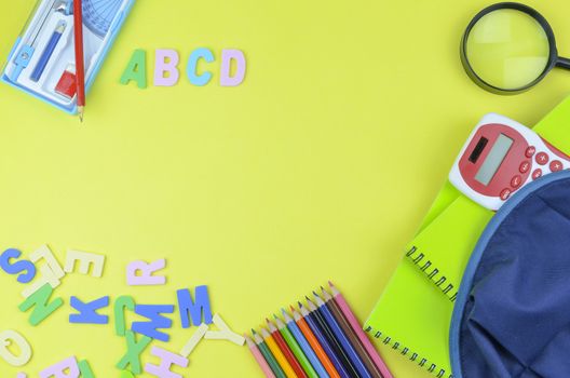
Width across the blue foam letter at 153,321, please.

3 centimetres

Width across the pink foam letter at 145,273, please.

2 centimetres

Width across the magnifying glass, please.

7 centimetres

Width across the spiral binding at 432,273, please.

1 centimetre

